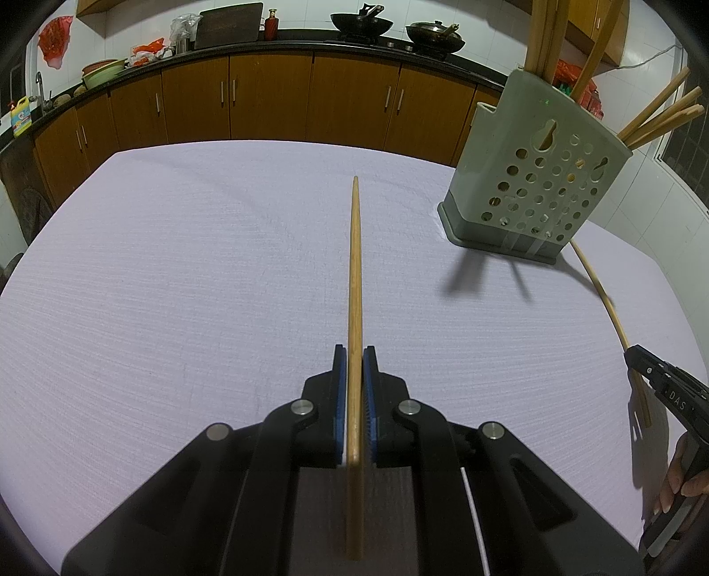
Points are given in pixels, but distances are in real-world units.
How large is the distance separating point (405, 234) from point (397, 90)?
1182 mm

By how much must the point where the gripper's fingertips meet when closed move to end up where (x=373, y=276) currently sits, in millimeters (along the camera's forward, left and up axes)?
(43, -13, 43)

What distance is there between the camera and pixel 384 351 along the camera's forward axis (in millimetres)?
141

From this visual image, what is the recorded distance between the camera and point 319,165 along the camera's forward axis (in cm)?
25.7

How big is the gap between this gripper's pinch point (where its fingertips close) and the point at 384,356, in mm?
18

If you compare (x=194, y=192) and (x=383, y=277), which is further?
(x=194, y=192)

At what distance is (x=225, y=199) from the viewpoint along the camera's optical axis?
0.668 feet

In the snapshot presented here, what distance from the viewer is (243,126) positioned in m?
1.07

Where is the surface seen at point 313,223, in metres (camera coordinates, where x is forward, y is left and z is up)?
(0.197, 0.030, 0.049)

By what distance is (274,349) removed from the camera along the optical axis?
0.13 metres

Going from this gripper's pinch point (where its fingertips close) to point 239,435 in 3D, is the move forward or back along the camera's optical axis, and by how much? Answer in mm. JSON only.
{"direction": "back", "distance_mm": 62}

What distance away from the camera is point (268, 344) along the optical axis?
0.13m

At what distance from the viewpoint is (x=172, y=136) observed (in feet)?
3.36

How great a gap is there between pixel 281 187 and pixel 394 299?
0.467 feet

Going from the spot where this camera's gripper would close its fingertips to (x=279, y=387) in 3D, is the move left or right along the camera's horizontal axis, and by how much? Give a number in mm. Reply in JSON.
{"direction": "left", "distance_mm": 35}

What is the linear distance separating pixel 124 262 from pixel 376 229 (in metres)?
0.20

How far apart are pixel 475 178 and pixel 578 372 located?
167 mm

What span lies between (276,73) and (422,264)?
1.24 m

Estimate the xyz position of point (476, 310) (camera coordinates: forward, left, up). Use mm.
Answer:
(169, -82, -14)

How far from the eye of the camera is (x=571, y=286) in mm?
208

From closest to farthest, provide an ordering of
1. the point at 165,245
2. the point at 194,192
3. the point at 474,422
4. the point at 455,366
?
the point at 474,422, the point at 455,366, the point at 165,245, the point at 194,192

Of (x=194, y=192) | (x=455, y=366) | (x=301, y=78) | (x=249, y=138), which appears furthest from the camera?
(x=249, y=138)

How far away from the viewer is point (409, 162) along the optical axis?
296 mm

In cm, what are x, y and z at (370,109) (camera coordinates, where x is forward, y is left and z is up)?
(106.7, -7.6, 83.7)

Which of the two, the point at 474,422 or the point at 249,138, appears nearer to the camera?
the point at 474,422

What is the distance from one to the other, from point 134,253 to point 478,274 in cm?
26.3

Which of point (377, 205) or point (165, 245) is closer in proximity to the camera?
point (165, 245)
